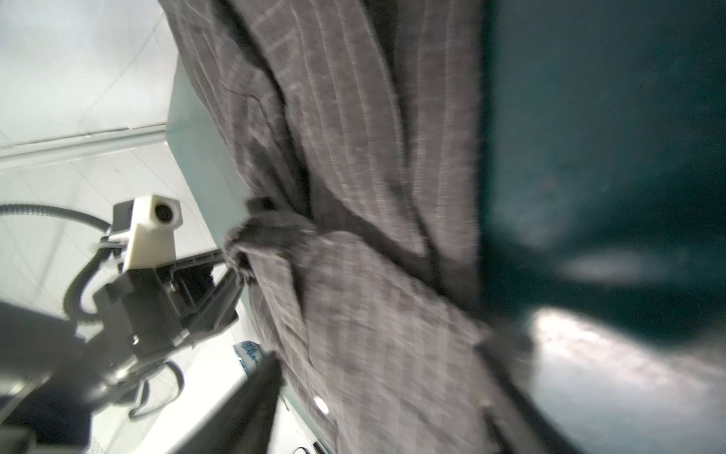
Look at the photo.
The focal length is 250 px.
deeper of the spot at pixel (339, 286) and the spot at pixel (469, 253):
spot at pixel (339, 286)
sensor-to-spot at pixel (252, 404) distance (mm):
75
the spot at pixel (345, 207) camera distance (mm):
132
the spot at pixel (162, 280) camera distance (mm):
204
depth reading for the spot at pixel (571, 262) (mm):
81
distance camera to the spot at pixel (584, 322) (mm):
84
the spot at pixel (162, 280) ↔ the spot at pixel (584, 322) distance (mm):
266
